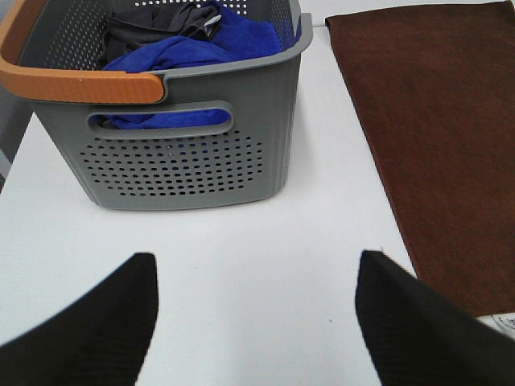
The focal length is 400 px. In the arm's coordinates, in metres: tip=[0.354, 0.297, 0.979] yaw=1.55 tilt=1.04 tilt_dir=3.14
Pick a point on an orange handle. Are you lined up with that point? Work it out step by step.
Orange handle: at (76, 80)
Going straight down, the gripper lands: below the picture
Error right in the picture: about -0.129 m
Error up in the picture: about 0.184 m
Picture right, in the arm's axes = (cos(yaw), sin(yaw)) = (cos(1.55), sin(1.55)) = (0.021, 1.000)
Picture up, in the arm's axes = (-sin(yaw), cos(yaw)) = (-1.000, 0.021)
Move = error right * picture right + error up * picture up = -0.129 * (0.021, 1.000) + 0.184 * (-1.000, 0.021) = (-0.187, -0.125) m
Target = tip + move = (0.354, 0.297) + (-0.187, -0.125) = (0.167, 0.172) m
Length of the move = sqrt((-0.187)^2 + (-0.125)^2) = 0.225 m
Lined up (within 0.02 m)? 0.225 >= 0.02, so no
